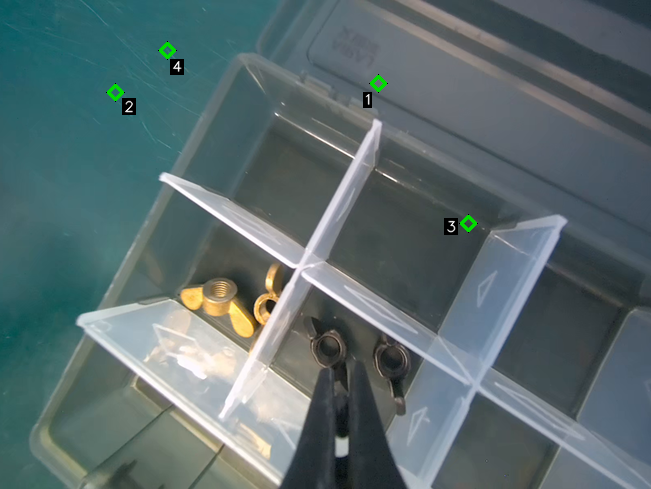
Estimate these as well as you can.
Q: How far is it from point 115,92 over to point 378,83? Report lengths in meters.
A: That's roughly 0.180m.
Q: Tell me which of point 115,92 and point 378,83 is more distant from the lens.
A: My answer is point 115,92.
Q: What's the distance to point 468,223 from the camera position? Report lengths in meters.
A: 0.149m, roughly.
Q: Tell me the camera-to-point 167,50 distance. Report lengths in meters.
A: That's 0.184m.
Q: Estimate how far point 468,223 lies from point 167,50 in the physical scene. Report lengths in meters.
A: My estimate is 0.221m.
